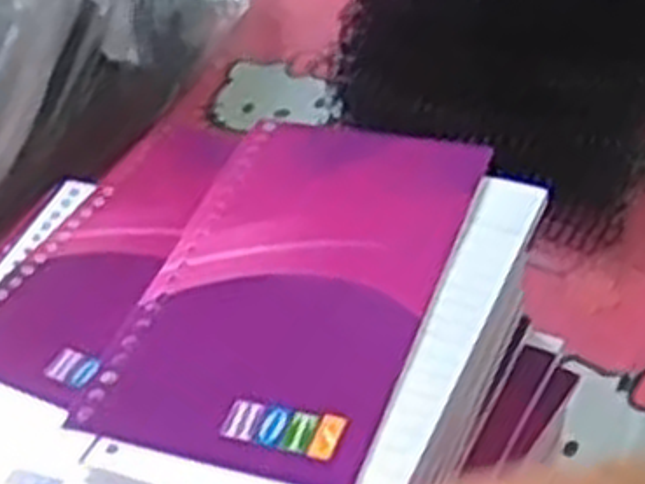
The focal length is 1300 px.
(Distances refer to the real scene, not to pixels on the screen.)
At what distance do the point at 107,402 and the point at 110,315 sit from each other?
0.308 feet

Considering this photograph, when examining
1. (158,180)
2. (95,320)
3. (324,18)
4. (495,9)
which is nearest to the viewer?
(95,320)

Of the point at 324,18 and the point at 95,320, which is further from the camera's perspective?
the point at 324,18

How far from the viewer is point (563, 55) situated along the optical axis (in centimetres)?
61.6

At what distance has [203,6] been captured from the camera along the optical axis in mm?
741

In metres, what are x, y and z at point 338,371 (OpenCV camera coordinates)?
(0.004, 0.034, 0.347)

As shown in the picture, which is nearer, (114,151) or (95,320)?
(95,320)

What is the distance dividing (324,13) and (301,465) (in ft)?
1.582

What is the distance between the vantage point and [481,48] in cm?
62.4

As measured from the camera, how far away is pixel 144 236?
1.520ft

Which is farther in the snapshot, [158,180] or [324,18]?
[324,18]

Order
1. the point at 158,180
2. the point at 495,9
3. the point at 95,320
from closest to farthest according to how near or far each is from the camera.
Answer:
1. the point at 95,320
2. the point at 158,180
3. the point at 495,9

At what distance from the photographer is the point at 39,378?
42.3 centimetres

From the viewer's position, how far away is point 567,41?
2.026ft

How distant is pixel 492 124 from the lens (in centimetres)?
61.3

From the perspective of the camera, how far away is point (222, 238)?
0.391m

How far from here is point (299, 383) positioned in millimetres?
346

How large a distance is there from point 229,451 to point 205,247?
7.7 cm

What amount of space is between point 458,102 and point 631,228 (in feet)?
0.335

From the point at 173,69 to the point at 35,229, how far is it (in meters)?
0.238

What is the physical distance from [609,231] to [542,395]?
175 millimetres

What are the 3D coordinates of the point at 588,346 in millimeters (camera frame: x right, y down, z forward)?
(114, 45, 550)

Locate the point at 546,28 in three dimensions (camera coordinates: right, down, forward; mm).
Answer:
(109, -104, 621)
